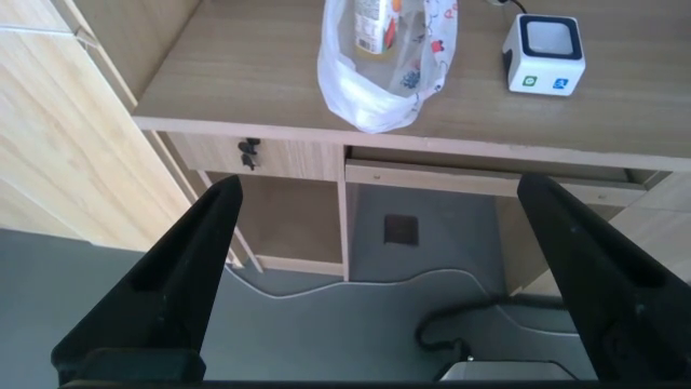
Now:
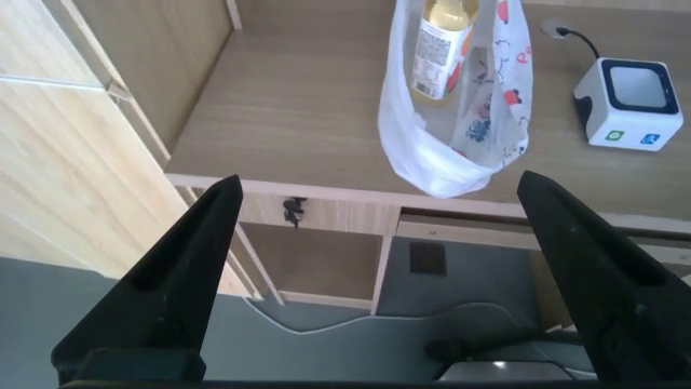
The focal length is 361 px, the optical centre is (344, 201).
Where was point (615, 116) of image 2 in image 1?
[527, 62]
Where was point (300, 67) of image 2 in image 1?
[260, 31]
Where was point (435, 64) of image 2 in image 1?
[370, 19]
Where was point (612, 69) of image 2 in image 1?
[529, 23]
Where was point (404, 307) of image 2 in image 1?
[376, 273]
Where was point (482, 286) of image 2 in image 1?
[451, 255]
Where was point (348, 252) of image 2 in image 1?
[322, 220]
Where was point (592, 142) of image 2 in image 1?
[511, 88]
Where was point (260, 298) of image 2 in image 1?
[240, 266]
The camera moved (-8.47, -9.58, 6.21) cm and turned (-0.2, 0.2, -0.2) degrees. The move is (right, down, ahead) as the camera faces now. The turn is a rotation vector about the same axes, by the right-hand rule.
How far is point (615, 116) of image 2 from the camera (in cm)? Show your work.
Match in image 1: (527, 62)
Lens distortion: small
Without the rotation = (527, 62) rotated by (0.2, -0.2, 0.2) degrees = (526, 61)
Disparity in x = 526 - 615 = -89 px
Pixels from centre = 526 - 344 = 182 px
Depth = (focal length · move right - pixels from centre · move ahead) / disparity = (361 · (-8.47) - 182 · 6.21) / (-89) = (-3057.67 - 1130.22) / (-89) = -4187.89 / (-89) = 47.1 cm
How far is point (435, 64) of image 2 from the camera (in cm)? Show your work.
Match in image 1: (370, 19)
Lens distortion: small
Without the rotation = (370, 19) rotated by (0.2, -0.2, 0.2) degrees = (369, 18)
Disparity in x = 369 - 435 = -66 px
Pixels from centre = 369 - 344 = 25 px
Depth = (focal length · move right - pixels from centre · move ahead) / disparity = (361 · (-8.47) - 25 · 6.21) / (-66) = (-3057.67 - 155.25) / (-66) = -3212.92 / (-66) = 48.7 cm
